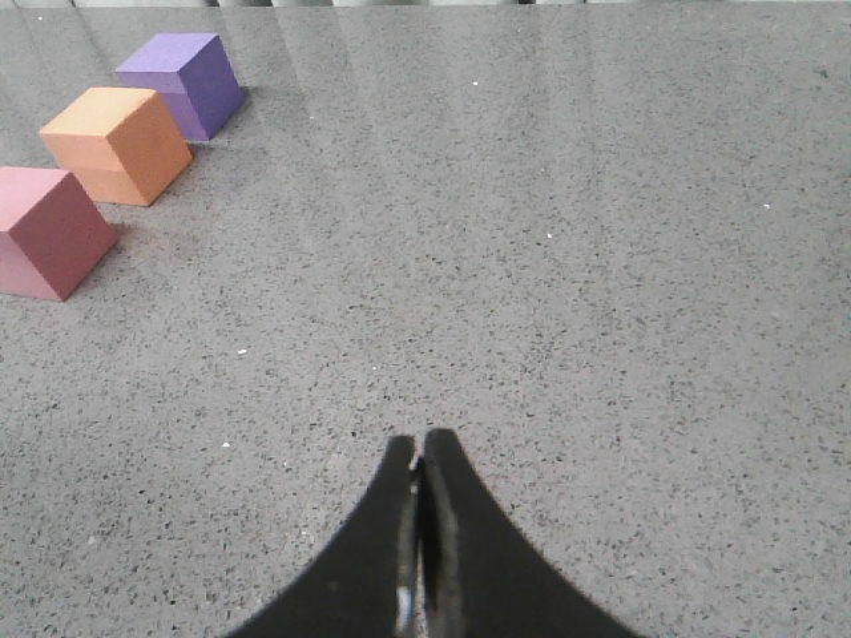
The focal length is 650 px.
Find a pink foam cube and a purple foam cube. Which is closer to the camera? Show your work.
Pink foam cube: pixel (55, 233), depth ≈ 40.8 cm
Purple foam cube: pixel (181, 65), depth ≈ 49.2 cm
Comparison: 40.8 < 49.2
Answer: pink foam cube
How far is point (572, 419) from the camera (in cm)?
30.0
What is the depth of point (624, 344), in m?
0.323
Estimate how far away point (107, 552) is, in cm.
29.5
